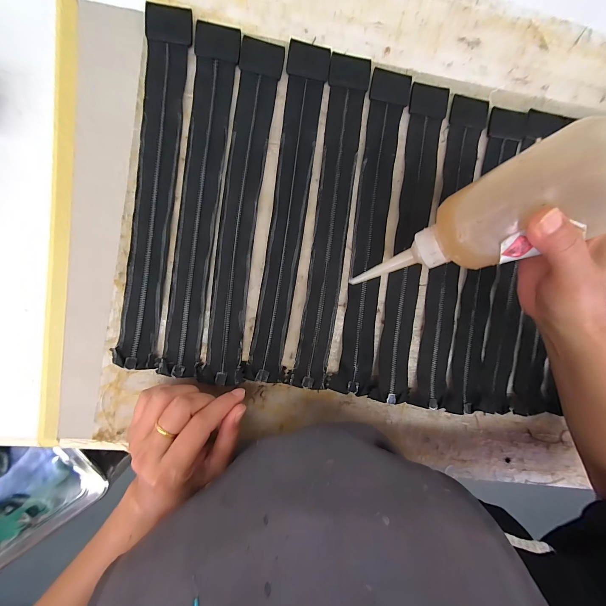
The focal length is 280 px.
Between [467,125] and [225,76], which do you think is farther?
[467,125]

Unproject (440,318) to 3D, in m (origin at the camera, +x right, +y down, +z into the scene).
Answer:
(0.136, 0.015, 0.277)

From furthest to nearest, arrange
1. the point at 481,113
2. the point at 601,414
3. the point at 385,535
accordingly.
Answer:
the point at 481,113
the point at 601,414
the point at 385,535

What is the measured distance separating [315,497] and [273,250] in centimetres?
19.0

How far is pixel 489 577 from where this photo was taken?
14.4cm

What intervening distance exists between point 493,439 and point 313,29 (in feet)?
1.395

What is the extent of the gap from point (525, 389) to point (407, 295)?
163 mm

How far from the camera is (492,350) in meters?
0.286

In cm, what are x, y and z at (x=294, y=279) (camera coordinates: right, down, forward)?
(-0.8, -2.2, 26.0)

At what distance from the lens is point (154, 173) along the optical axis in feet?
0.777

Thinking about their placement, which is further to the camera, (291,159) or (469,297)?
(469,297)

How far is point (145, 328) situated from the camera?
245mm

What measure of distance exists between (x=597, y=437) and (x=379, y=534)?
0.763ft

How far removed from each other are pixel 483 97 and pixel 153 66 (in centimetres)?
29.4

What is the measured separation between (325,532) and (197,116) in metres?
0.314

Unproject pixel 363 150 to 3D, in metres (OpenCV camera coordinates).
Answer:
(0.055, -0.139, 0.253)

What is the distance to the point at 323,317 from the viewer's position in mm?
264

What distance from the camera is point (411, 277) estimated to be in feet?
0.887

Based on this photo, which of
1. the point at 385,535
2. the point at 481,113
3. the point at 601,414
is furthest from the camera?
the point at 481,113

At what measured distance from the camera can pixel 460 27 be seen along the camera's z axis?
25.2 cm

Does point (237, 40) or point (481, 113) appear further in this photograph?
point (481, 113)

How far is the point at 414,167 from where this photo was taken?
0.260 m

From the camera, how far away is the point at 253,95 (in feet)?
0.783
